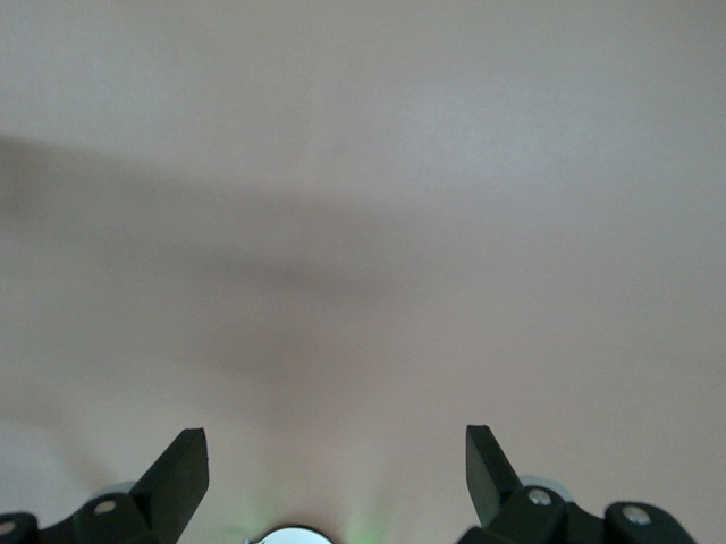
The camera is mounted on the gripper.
Prompt: Which one's nearer, point (585, 70) or point (582, 453)?
A) point (582, 453) B) point (585, 70)
Response: B)

Prompt: Does point (140, 204) lie beyond 100 centimeters of the camera?
A) Yes B) No
Response: B)

Prompt: Distance between point (559, 444) and point (585, 70) please
A) 48.7 centimeters B) 79.7 centimeters
Response: A)

Prompt: Depth comparison between point (448, 53) and point (521, 405): which is farther?
A) point (448, 53) B) point (521, 405)
Response: B)

Prompt: Find the depth of point (261, 474).
A) 120.9 centimeters B) 38.5 centimeters C) 68.3 centimeters D) 214.1 centimeters
Response: C)

Prompt: i need the depth for point (559, 444)
A) 99.9 centimeters B) 61.1 centimeters C) 37.3 centimeters
Response: B)

